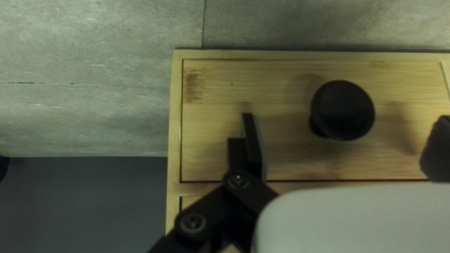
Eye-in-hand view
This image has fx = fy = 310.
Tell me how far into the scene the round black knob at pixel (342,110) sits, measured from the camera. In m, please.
About 0.151 m from the camera.
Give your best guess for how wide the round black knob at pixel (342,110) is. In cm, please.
Close to 3.0 cm.
